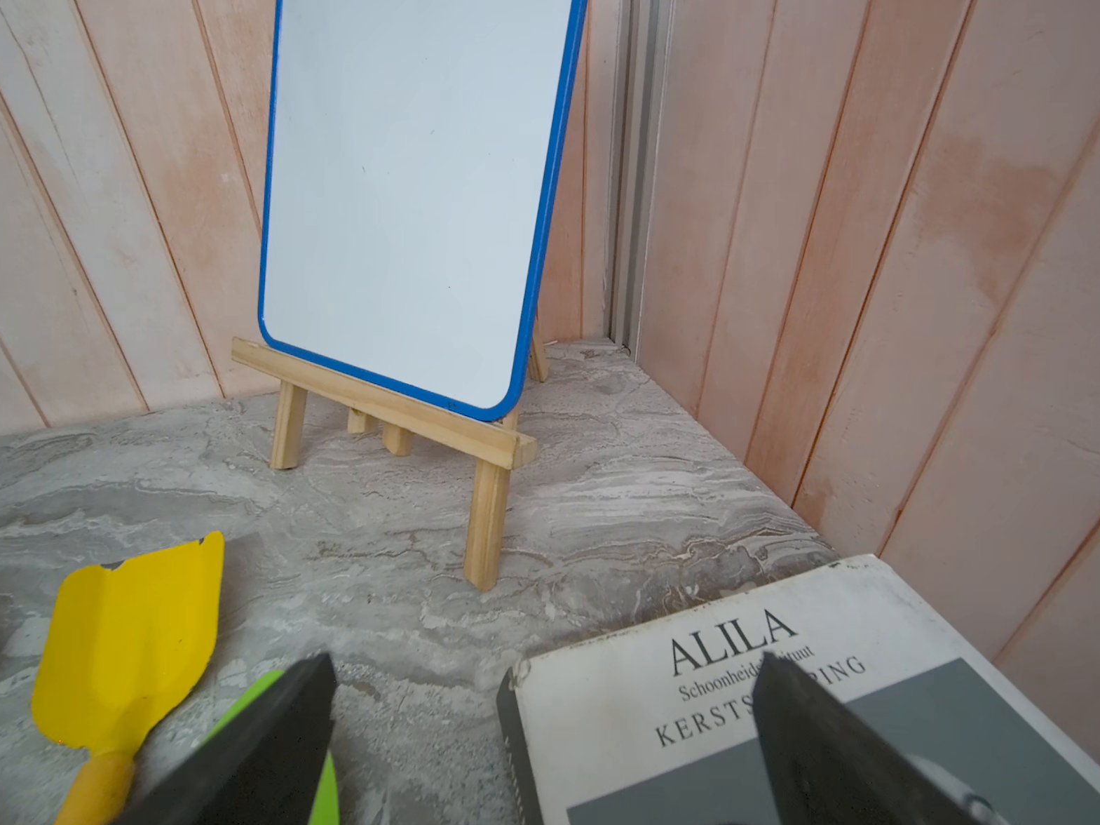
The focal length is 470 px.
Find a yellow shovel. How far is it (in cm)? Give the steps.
Pixel: (137, 615)
Opposite edges: (41, 663), (182, 699)
Size in the image = √((182 − 41)² + (699 − 663)²) = 146 px
True size ≈ 6.6 cm
Depth = focal length × true size / size in the image = 470 × 6.6 / 146 = 21.2 cm
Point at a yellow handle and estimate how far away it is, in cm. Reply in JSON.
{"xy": [100, 787], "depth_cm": 17.3}
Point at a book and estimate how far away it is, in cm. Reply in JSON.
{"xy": [628, 729], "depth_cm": 16.3}
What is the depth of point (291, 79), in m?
0.285
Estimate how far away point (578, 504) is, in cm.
31.0
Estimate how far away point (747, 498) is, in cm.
31.5
